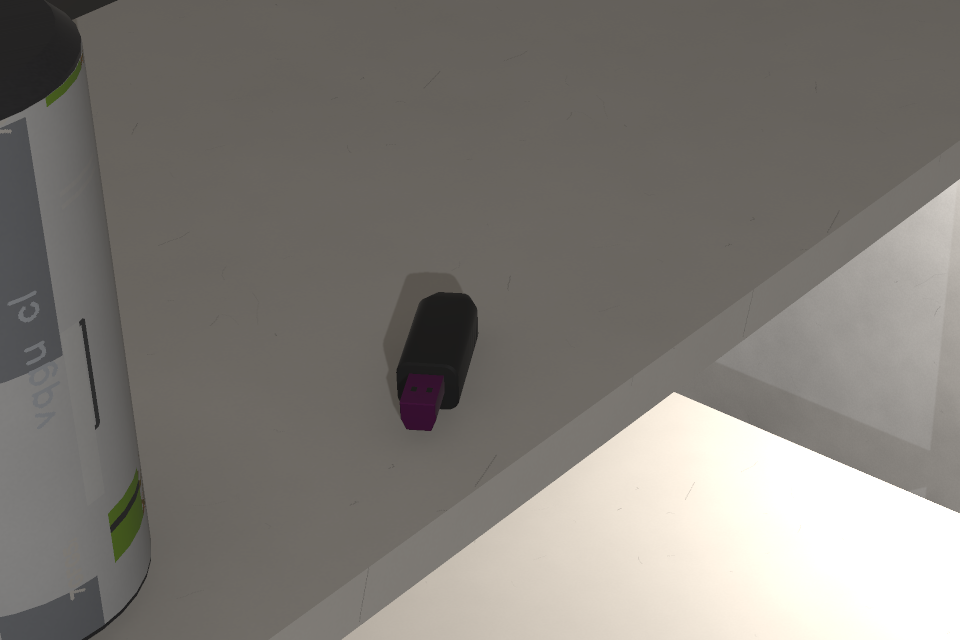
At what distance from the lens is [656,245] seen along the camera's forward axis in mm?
550

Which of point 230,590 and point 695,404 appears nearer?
point 230,590

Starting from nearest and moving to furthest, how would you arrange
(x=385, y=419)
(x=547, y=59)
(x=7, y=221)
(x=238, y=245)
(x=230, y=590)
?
1. (x=7, y=221)
2. (x=230, y=590)
3. (x=385, y=419)
4. (x=238, y=245)
5. (x=547, y=59)

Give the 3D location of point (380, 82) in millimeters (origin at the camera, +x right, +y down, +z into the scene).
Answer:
(-29, -70, 636)

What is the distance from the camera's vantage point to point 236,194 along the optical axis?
1.902 feet

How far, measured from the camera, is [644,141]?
23.58 inches

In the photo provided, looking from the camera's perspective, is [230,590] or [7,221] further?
[230,590]

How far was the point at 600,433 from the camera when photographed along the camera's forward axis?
49.7cm

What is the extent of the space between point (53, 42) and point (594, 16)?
320 mm

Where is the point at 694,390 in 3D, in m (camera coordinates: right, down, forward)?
(0.113, 0.037, 1.134)

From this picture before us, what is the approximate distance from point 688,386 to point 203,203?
59.3 cm

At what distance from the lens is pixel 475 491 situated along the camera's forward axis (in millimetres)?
464

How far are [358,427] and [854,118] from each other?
0.198m

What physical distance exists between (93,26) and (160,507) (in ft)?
0.843

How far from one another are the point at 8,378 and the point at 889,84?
32.6 centimetres

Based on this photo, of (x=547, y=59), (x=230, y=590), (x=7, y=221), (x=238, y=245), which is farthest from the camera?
(x=547, y=59)

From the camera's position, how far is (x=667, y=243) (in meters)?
0.551

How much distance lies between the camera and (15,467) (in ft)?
1.282

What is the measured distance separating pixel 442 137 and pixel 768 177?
0.304 feet

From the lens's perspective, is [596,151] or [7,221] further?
[596,151]

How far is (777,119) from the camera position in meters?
0.608

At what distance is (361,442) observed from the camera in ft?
1.575

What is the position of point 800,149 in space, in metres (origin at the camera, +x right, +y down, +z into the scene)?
(0.088, -0.047, 0.592)
